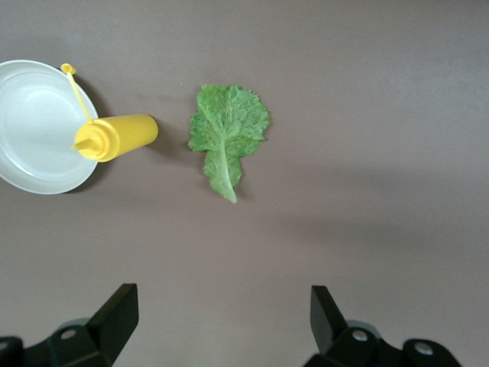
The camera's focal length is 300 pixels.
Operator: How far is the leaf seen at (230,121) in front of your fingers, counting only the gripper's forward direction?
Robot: About 28.7 cm along the axis.
